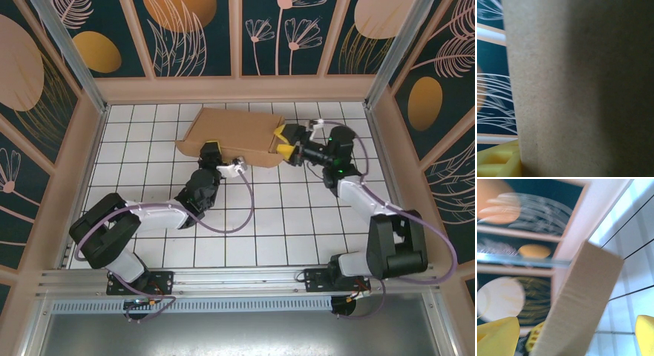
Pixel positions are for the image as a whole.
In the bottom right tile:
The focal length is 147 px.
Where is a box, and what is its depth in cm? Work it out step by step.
Position in the image: (584, 290)
Endpoints: (556, 298), (600, 318)
Span in the image = √((600 - 556)² + (318 - 298)²) = 48 px
True span ≈ 5.2 cm
Distance = focal length · true span / span in the image = 147 · 5.2 / 48 = 15.9 cm
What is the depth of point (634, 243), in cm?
39.1
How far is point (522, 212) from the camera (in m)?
0.57
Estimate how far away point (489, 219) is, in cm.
59.4
